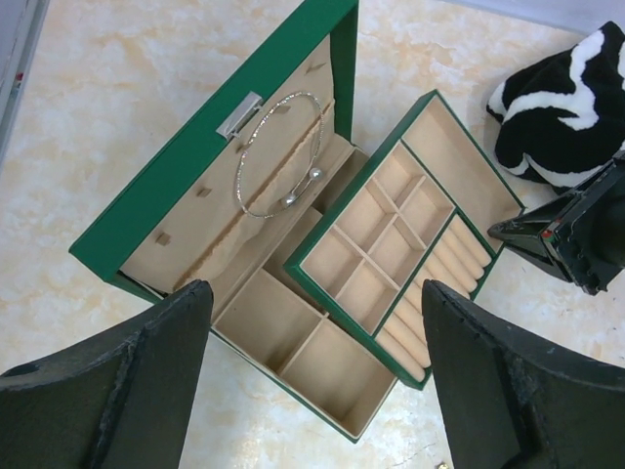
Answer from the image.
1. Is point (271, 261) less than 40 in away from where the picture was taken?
Yes
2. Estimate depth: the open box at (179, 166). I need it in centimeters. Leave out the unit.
23.0
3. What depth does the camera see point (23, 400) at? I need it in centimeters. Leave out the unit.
5.5
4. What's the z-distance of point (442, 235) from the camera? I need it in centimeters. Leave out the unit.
36.9
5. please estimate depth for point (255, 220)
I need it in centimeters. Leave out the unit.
34.4
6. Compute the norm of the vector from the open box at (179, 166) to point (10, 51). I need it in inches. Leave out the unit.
14.8
